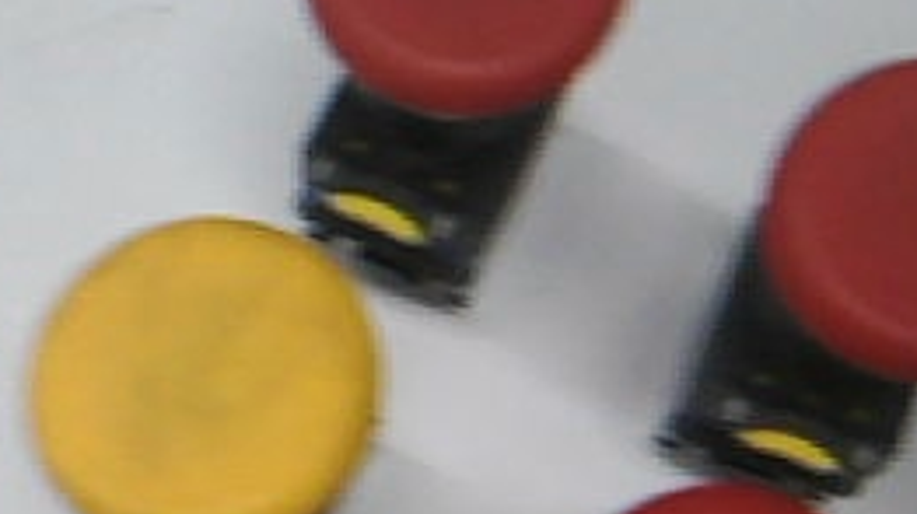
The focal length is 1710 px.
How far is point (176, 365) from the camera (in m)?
0.18
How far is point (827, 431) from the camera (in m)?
0.22
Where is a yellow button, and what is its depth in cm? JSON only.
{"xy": [208, 375], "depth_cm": 18.2}
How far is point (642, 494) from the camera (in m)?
0.26
